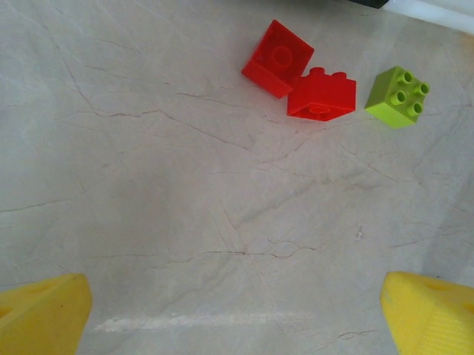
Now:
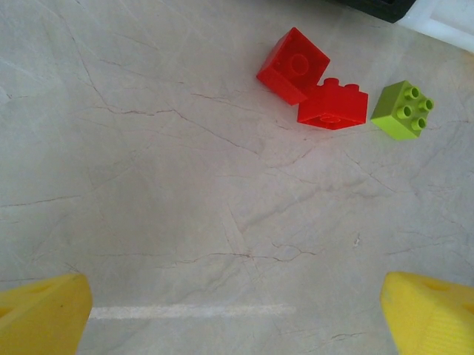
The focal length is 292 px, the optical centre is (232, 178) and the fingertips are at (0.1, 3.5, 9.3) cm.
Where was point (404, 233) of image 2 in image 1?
[409, 224]
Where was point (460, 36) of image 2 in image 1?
[454, 18]
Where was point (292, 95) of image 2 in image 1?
[277, 88]
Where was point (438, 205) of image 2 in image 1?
[445, 194]
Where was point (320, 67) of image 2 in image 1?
[304, 58]
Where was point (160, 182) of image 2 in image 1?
[149, 182]
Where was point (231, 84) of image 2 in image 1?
[217, 81]
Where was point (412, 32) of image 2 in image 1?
[403, 17]
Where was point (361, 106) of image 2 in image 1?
[350, 94]
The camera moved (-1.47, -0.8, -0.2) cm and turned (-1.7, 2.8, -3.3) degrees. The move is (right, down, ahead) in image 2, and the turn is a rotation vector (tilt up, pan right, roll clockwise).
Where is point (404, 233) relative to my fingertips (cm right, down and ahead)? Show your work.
Match in image 1: (409, 224)
Lens distortion: small
Corrected for the turn = (409, 224) rotated by (1.7, -2.8, 3.3) degrees = (387, 223)
Shift in x = 387 − 404 = -17 px
Pixels from centre = 387 − 232 = 155 px
Depth = (focal length × move right − pixels from centre × move ahead) / shift = (292 × (-1.47) − 155 × (-0.2)) / (-17) = (-429.24 − (-31)) / (-17) = -398.24 / (-17) = 23.4 cm
Right of the camera = (x − centre x) × depth / focal length = (404 − 232) × 23.4 / 292 = 13.8 cm
Down from the camera = (y − centre y) × depth / focal length = (233 − 178) × 23.4 / 292 = 4.4 cm
From the fingertips = (right, down, depth) − fingertips = (13.8, 4.4, 23.4) − (0.1, 3.5, 9.3) = (13.7, 0.9, 14.1) cm
Between the fingers? no
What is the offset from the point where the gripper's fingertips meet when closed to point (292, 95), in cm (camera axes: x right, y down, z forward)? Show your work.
Match in image 1: (277, 88)
Lens distortion: small
Corrected for the turn = (277, 88) rotated by (1.7, -2.8, 3.3) degrees = (268, 81)
Shift in x = 268 − 292 = -24 px
Pixels from centre = 268 − 232 = 36 px
Depth = (focal length × move right − pixels from centre × move ahead) / shift = (292 × (-1.47) − 36 × (-0.2)) / (-24) = (-429.24 − (-7.2)) / (-24) = -422.04 / (-24) = 17.6 cm
Right of the camera = (x − centre x) × depth / focal length = (292 − 232) × 17.6 / 292 = 3.6 cm
Down from the camera = (y − centre y) × depth / focal length = (95 − 178) × 17.6 / 292 = -5.0 cm
From the fingertips = (right, down, depth) − fingertips = (3.6, -5.0, 17.6) − (0.1, 3.5, 9.3) = (3.5, -8.5, 8.3) cm
Between the fingers? no
